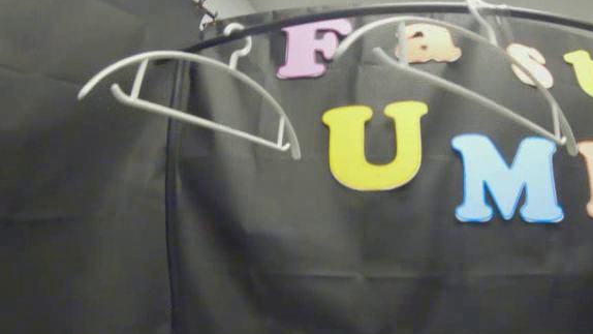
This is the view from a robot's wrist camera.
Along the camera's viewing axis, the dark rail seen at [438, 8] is 38 centimeters out.
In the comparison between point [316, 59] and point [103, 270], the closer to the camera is point [103, 270].
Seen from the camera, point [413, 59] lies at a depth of 112 centimeters.
